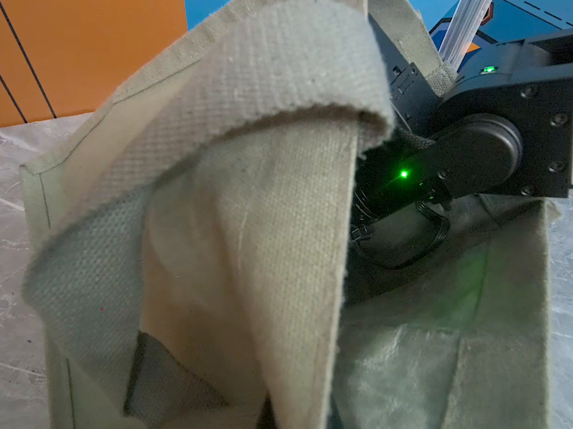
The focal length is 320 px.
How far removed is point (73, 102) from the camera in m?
0.470

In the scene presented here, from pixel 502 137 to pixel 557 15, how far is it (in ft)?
2.093

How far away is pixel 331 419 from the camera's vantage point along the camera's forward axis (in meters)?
0.069

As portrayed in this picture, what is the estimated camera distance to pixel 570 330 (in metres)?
0.357

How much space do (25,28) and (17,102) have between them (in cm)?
9.8

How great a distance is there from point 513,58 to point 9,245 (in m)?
0.464

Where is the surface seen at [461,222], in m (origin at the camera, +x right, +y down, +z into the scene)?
(0.115, 0.005, 0.206)

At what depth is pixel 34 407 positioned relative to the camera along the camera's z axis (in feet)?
0.904

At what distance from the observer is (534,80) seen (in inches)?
5.09

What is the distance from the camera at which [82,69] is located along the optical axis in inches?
17.51

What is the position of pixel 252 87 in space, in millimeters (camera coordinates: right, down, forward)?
(-7, -24, 65)

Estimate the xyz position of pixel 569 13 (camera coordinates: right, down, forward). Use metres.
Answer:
(0.499, -0.332, 0.526)

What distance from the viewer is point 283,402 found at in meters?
0.071

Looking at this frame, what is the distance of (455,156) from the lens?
0.159 metres

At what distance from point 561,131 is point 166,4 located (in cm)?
47.2

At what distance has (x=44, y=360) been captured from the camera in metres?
0.295
